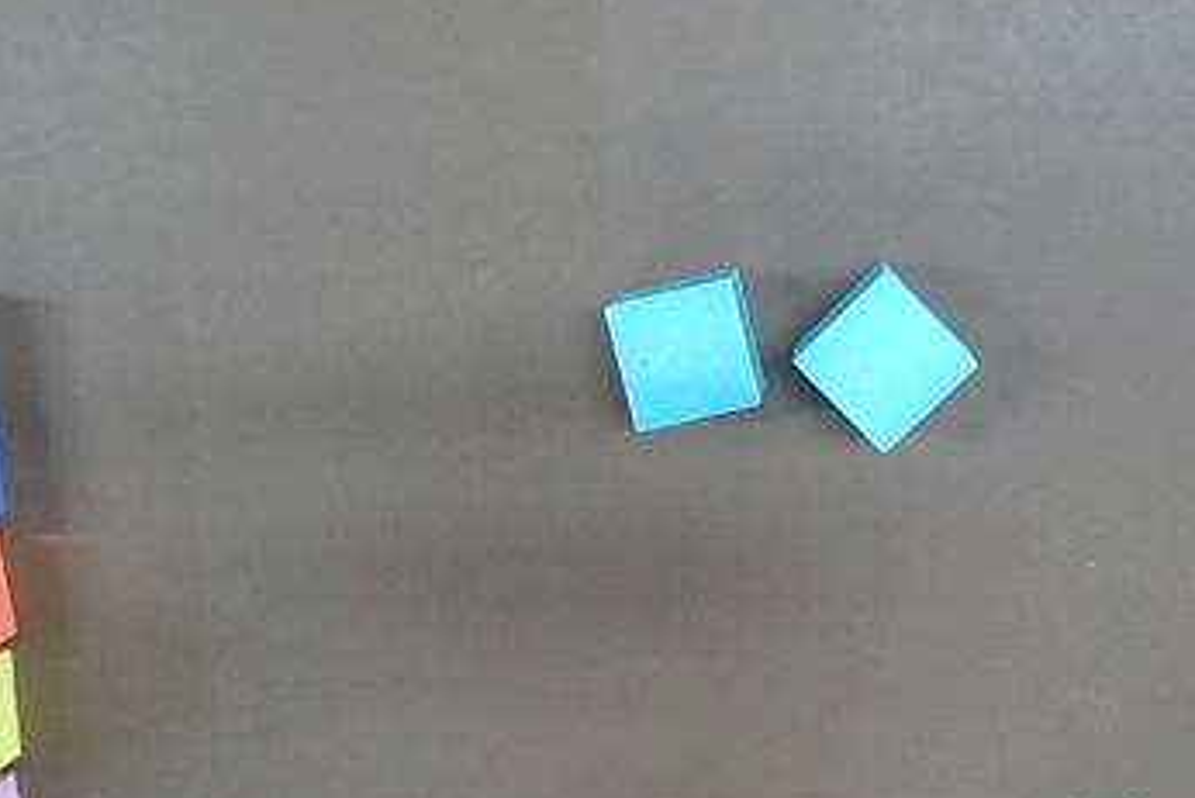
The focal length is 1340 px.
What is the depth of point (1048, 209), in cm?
64.5
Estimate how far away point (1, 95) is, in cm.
66.6
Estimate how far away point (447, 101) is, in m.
0.654
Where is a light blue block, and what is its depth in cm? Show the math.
Pixel: (882, 361)
Opposite edges: (834, 309), (934, 409)
Size in the image = sqrt((934 - 834)^2 + (409 - 309)^2) = 141 px
Real size: about 6.5 cm
Depth = focal length * real size / size in the image = 1340 * 6.5 / 141 = 61.8 cm
